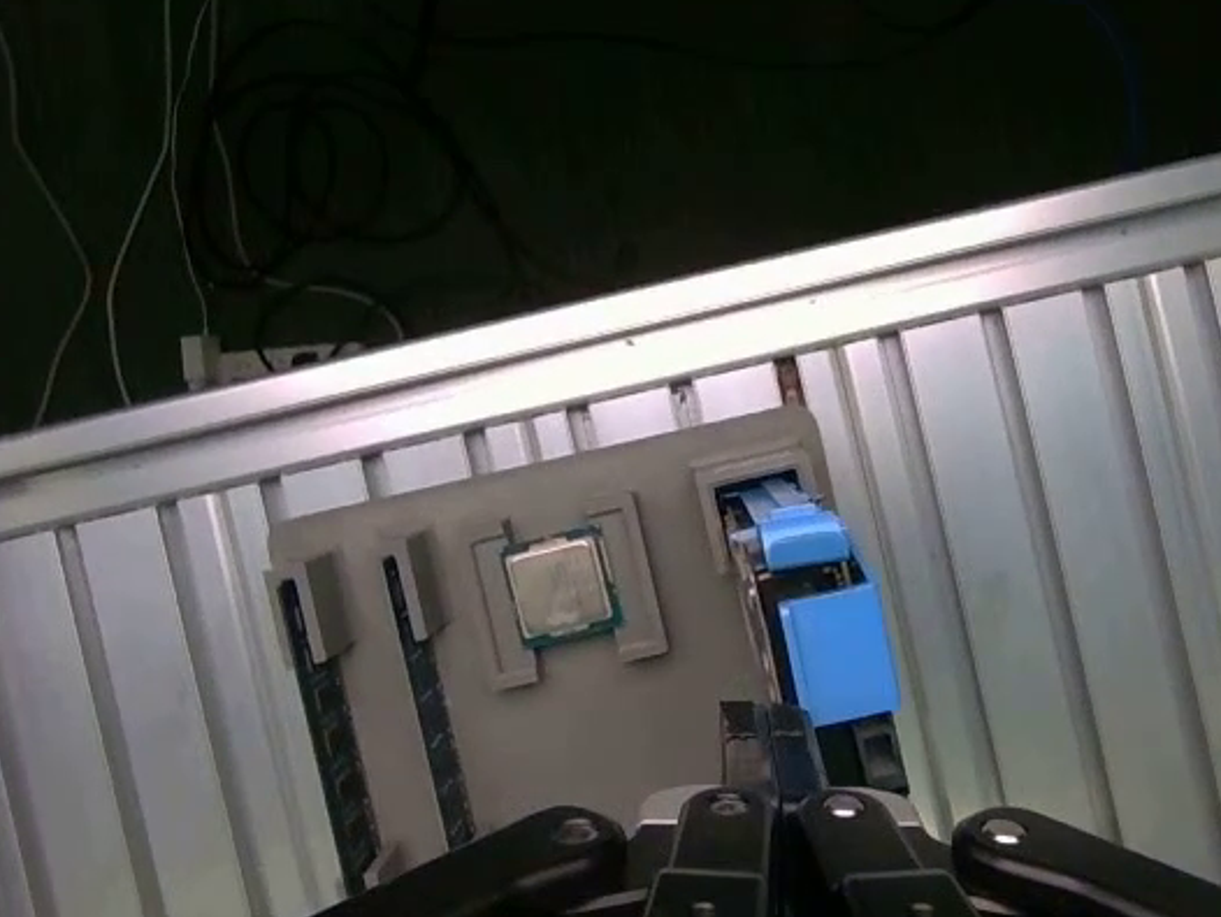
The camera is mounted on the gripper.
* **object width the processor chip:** 0.034m.
